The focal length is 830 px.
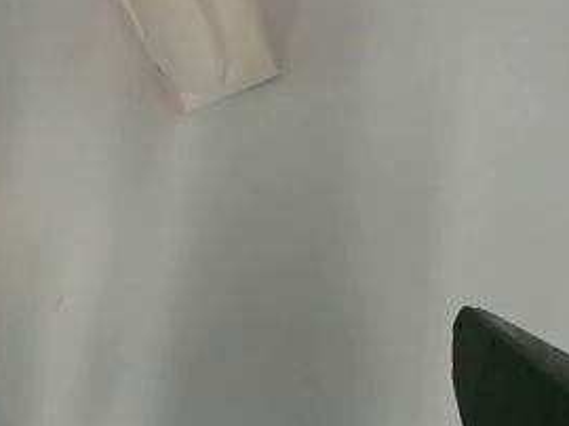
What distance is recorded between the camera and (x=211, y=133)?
426 millimetres

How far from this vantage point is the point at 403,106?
0.413 m

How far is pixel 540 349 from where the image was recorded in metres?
0.121

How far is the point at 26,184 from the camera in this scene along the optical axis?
436mm

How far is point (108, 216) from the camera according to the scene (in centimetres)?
42.2

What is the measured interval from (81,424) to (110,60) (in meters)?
0.196

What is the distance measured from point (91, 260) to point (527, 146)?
0.220 metres

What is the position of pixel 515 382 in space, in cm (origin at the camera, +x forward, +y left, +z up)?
(12.0, -3.3, -2.4)

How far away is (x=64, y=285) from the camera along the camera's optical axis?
0.415 meters

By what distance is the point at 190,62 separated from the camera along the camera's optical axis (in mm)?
403

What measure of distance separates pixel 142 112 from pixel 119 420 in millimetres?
160

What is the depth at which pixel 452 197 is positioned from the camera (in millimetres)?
396

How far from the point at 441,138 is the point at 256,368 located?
0.141 metres

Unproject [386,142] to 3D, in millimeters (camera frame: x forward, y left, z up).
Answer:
(409, -49, 34)

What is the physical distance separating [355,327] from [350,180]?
7.2 cm

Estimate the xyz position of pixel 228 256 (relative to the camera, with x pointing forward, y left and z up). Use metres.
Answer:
(0.405, 0.028, -0.021)

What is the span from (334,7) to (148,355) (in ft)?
0.664

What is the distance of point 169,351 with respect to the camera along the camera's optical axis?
0.395 m
